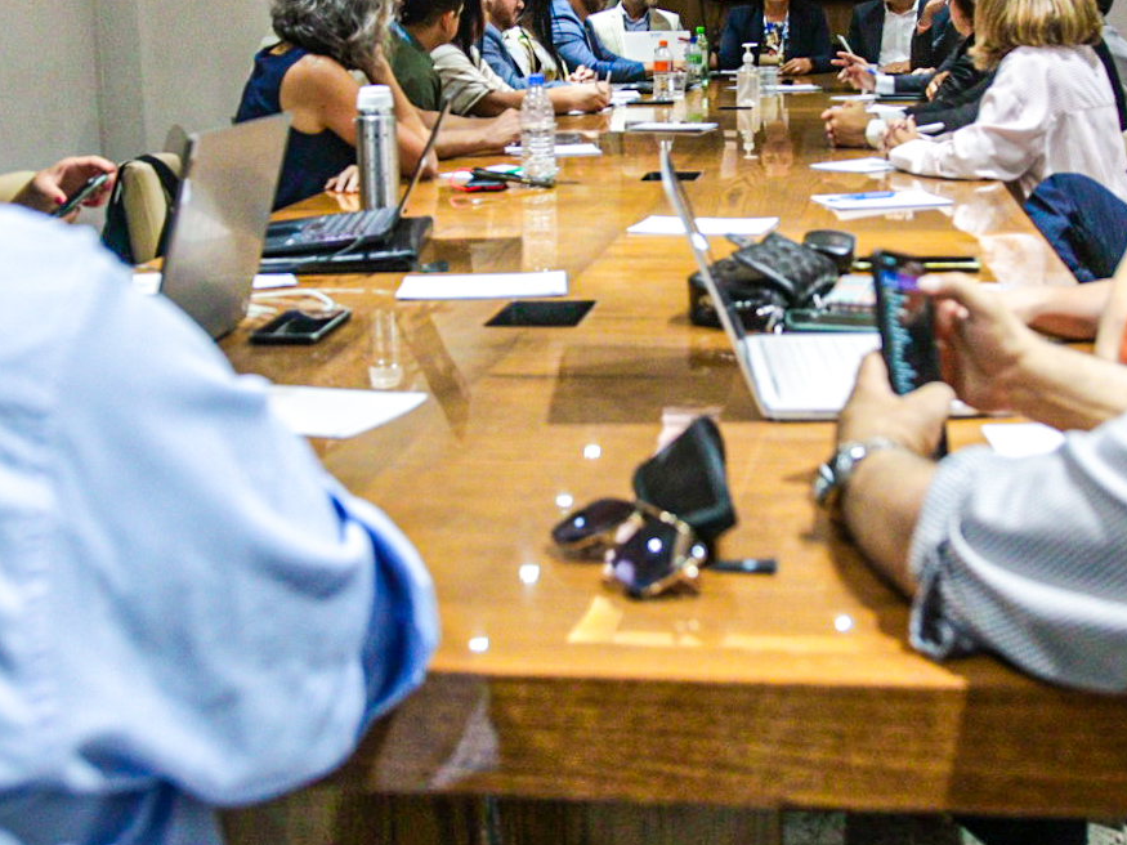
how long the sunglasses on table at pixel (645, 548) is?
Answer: 18.2cm
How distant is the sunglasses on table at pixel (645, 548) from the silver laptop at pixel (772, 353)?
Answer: 57.9cm
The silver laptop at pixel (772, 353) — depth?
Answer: 216.0cm
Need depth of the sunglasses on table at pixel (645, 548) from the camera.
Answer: 161.3cm
